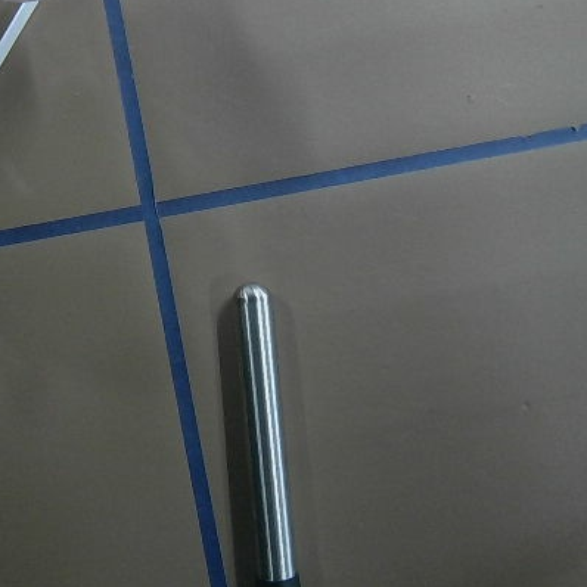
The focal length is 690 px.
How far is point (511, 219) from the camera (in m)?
0.420
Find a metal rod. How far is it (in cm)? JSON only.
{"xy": [260, 366], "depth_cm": 40.5}
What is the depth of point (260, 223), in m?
0.420
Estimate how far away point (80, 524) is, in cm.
42.0
